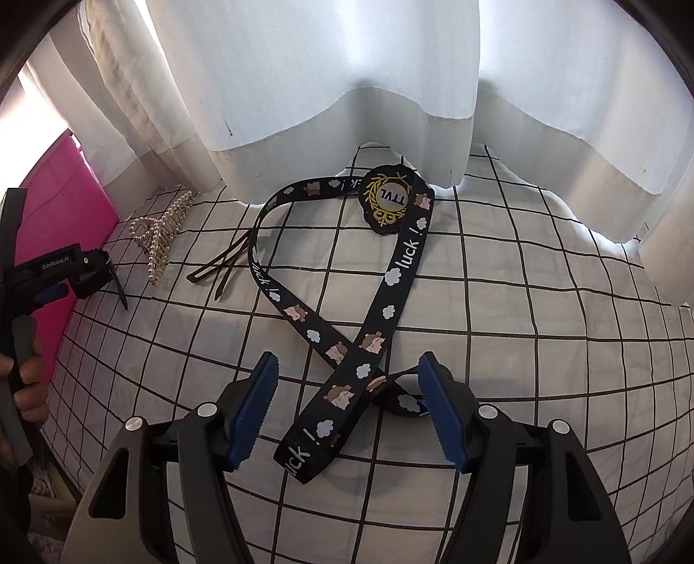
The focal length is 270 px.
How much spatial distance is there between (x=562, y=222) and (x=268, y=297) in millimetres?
252

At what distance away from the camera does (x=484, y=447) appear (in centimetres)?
6.0

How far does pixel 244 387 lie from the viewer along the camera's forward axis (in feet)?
0.287

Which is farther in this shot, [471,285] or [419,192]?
[419,192]

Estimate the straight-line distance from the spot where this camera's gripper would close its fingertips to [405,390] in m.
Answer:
0.036

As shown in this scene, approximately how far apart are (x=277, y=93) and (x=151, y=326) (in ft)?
0.692

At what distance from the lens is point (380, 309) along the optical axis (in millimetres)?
162

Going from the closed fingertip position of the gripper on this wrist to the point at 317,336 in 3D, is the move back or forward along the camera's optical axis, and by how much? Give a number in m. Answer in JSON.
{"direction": "forward", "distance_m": 0.024}

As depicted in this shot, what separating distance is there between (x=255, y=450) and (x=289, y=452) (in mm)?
44

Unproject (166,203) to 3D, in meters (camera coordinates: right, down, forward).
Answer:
(-0.237, -0.119, 0.274)

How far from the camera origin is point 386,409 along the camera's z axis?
0.436 ft

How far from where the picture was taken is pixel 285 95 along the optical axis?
14.3 cm

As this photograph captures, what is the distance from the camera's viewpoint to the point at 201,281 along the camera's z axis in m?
0.200

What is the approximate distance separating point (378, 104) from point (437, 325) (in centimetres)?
20.4

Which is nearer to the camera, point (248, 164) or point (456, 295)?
point (456, 295)

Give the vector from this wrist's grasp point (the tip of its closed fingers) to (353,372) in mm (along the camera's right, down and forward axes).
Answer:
(2, 5, 8)

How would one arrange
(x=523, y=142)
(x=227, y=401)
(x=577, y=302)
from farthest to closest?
(x=523, y=142) > (x=577, y=302) > (x=227, y=401)

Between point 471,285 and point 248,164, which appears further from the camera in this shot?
point 248,164

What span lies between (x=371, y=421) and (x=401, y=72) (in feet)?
0.790

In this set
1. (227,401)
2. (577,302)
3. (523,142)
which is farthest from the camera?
(523,142)

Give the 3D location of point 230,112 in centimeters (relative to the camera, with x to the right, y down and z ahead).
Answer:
(-8.3, -12.8, 14.1)

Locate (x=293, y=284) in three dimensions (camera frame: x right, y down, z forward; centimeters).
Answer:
(-3.8, -0.7, 18.3)

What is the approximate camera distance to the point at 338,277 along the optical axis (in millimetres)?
180

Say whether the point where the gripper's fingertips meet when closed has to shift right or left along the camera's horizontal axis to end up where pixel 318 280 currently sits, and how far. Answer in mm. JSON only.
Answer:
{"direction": "left", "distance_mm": 21}

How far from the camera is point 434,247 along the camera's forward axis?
0.593 feet

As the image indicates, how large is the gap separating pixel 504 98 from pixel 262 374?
27.1 centimetres

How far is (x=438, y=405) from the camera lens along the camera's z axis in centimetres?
8.8
